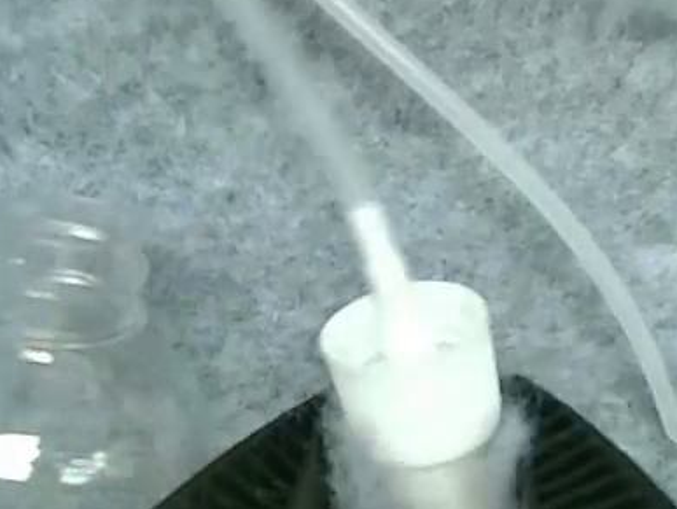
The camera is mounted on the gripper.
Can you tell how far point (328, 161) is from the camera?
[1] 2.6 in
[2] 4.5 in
2
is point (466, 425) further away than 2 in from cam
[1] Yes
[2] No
1
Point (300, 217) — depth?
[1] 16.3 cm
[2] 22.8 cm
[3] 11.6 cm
3
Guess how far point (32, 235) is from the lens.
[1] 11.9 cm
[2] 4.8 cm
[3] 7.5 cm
1
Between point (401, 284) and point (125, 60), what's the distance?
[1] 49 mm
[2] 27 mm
1
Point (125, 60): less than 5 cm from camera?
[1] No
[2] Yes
1
